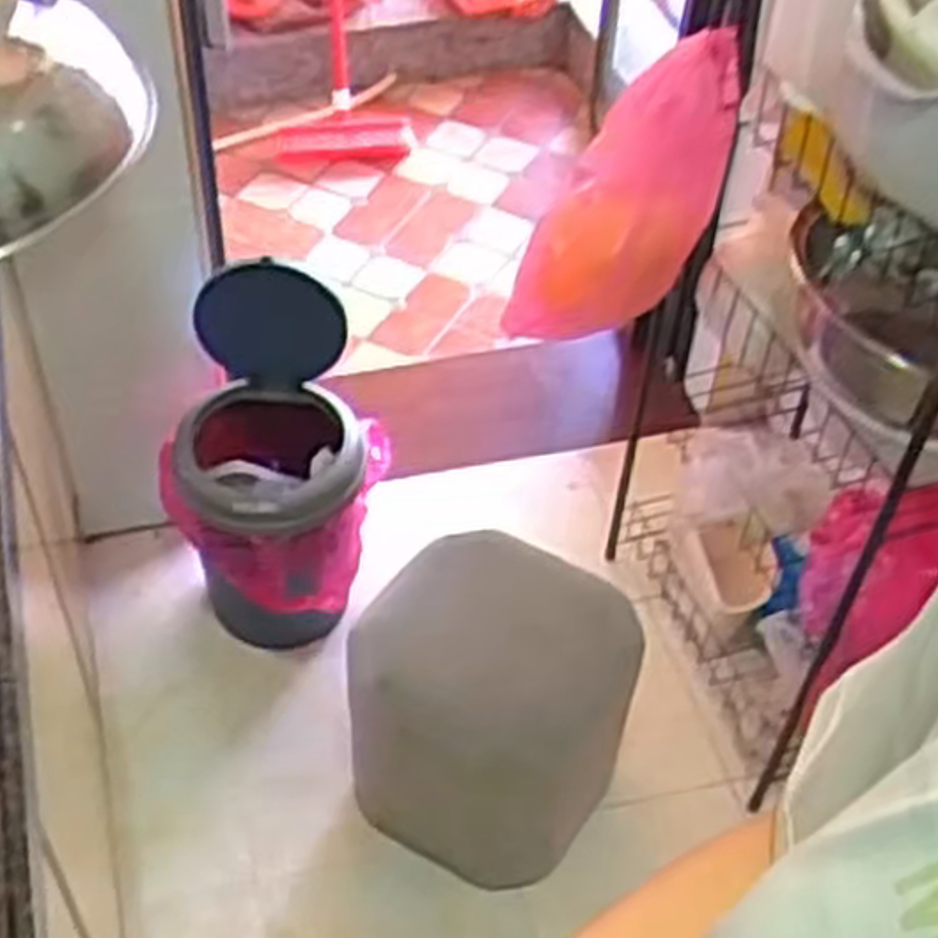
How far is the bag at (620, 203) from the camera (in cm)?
144.2
